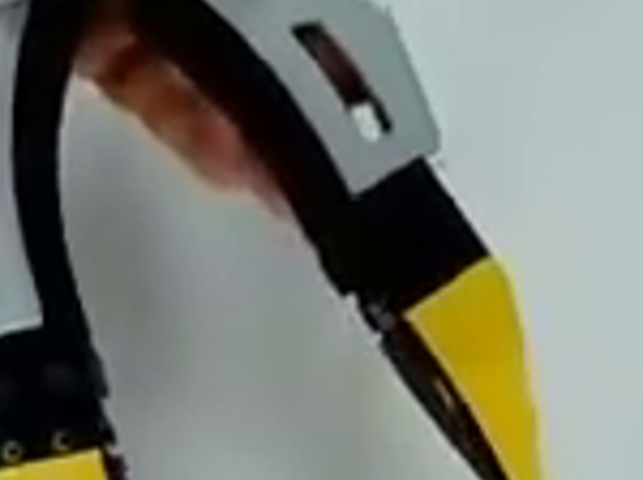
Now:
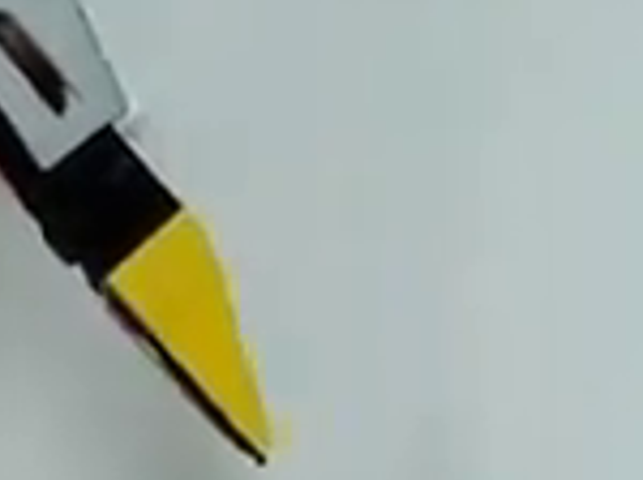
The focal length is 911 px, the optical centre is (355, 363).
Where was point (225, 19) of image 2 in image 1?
[438, 42]
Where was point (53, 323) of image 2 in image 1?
[296, 327]
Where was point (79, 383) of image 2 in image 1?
[327, 386]
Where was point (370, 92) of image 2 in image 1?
[584, 118]
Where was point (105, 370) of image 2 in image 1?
[352, 374]
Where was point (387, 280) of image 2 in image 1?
[616, 297]
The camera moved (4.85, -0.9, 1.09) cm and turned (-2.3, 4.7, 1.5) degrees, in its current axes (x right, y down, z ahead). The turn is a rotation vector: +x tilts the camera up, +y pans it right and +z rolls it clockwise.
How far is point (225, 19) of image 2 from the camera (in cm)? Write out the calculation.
Same point in image 1: (438, 42)
Lens distortion: too large to triangulate
Depth ≈ 31.2 cm
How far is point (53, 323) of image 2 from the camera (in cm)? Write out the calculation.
Same point in image 1: (296, 327)
Lens distortion: too large to triangulate
Depth ≈ 25.5 cm
